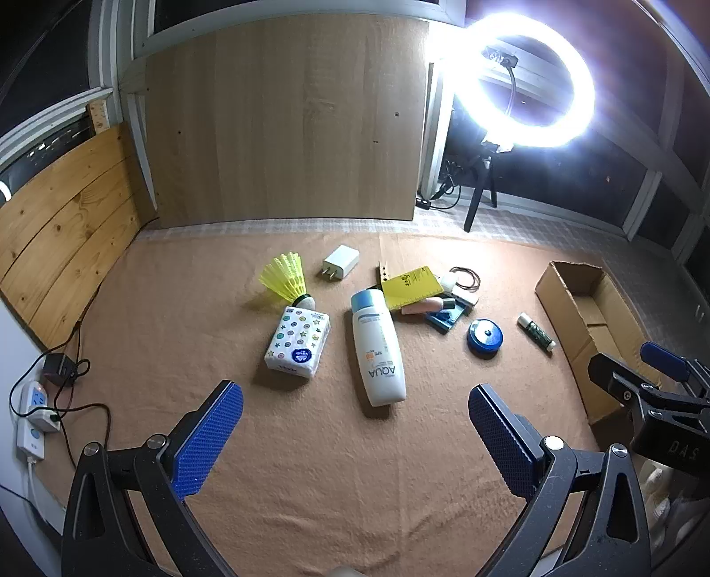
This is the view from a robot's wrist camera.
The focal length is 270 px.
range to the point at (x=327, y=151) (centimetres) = 43.0
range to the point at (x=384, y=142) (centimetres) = 42.3
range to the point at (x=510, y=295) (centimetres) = 38.9
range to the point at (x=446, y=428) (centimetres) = 25.4
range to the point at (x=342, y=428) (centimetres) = 25.4
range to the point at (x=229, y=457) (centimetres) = 22.1
